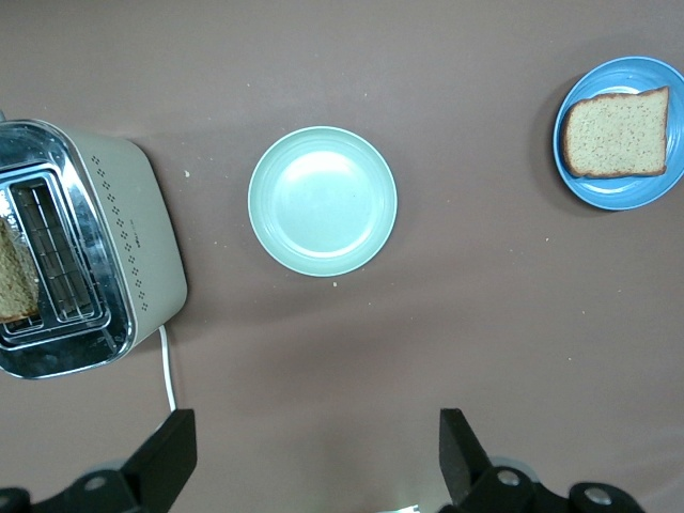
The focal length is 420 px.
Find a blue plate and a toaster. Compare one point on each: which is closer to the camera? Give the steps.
Blue plate: at (635, 75), depth ≈ 55.9 cm
Toaster: at (81, 202), depth ≈ 38.9 cm
Depths: 38.9 < 55.9
Answer: toaster
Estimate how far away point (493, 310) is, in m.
0.61
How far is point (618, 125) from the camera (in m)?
0.55
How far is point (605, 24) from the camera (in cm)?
55.0
